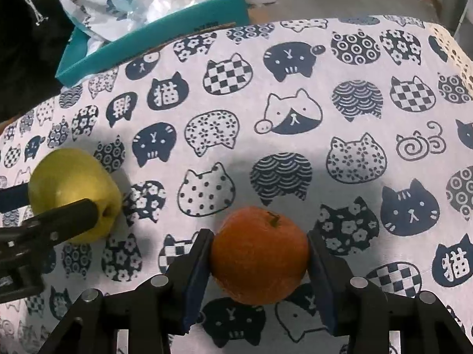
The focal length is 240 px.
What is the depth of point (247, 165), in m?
0.162
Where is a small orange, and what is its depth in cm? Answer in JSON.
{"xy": [259, 252], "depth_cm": 9.0}
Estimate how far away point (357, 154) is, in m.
0.151
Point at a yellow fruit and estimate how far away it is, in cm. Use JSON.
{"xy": [68, 176], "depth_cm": 12.0}
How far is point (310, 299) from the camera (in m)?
0.124
